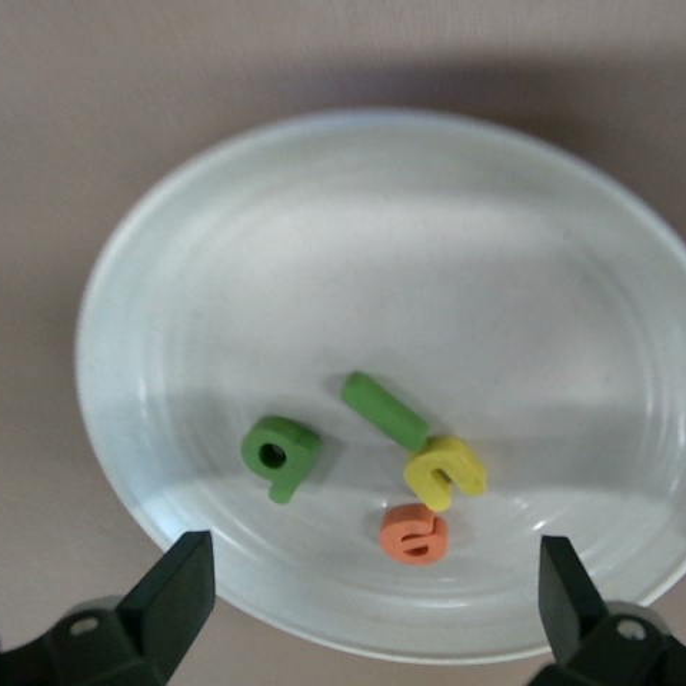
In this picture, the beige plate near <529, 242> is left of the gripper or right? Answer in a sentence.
With respect to the fingers, the beige plate near <529, 242> is located on the right.
